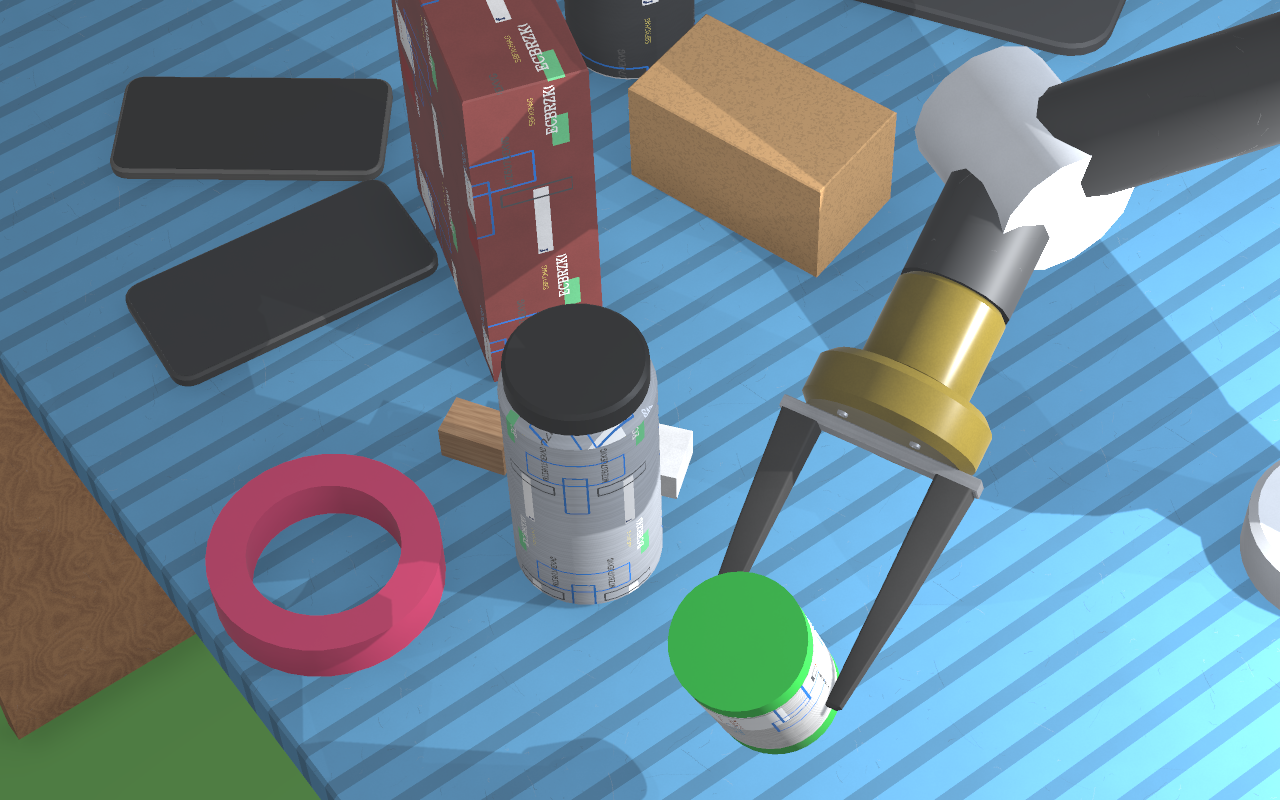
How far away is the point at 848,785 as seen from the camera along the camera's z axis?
3.965ft

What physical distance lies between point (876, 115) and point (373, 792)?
1.455ft

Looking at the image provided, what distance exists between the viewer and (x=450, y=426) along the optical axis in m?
1.313

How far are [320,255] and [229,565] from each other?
21.2 centimetres

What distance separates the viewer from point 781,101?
4.516ft

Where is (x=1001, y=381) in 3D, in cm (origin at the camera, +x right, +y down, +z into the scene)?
(18.7, -1.0, 134.8)

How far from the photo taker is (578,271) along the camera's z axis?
4.294 ft

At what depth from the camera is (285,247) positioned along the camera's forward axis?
1405 millimetres

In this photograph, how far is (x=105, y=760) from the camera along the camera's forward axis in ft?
7.516

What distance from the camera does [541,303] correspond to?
4.326 feet

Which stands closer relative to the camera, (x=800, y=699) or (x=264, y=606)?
(x=800, y=699)

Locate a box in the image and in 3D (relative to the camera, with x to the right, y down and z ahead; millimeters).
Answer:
(761, 144), at (63, -133, 1358)

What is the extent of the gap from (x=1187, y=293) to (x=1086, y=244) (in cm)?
25.2

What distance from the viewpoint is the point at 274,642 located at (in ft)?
4.053

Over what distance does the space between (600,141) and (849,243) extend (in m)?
0.156

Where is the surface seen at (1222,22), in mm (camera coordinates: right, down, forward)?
(336, -218, 1501)

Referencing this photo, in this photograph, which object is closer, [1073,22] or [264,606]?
[264,606]
